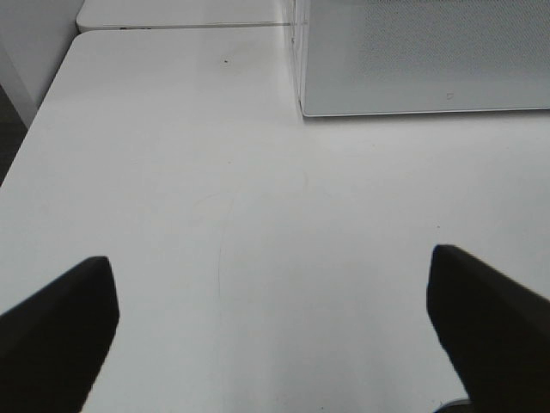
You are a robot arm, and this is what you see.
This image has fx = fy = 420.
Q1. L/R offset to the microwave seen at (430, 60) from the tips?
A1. 0.181 m to the right

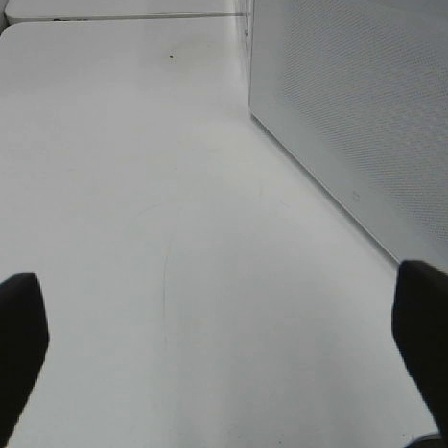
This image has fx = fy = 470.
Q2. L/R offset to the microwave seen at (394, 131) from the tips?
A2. 0.130 m to the right

